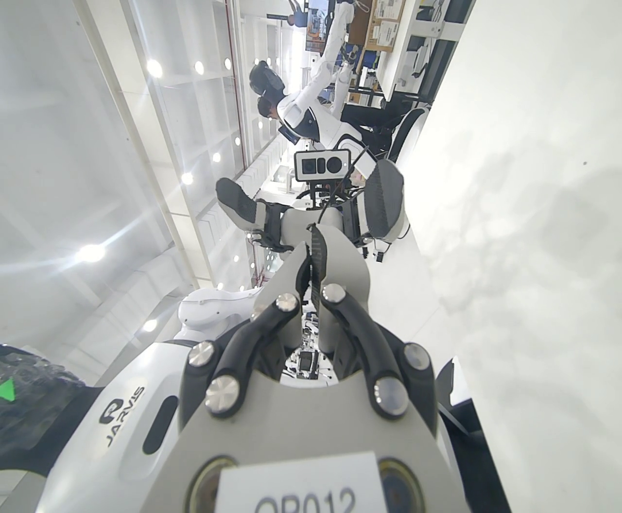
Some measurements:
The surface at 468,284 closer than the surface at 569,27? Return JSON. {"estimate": false}
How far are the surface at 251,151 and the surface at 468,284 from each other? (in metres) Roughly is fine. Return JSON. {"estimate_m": 5.3}
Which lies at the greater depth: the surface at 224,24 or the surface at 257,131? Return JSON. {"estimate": "surface at 257,131"}
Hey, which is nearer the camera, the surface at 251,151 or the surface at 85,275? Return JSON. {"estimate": "surface at 85,275"}
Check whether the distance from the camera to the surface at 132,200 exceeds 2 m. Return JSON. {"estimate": true}
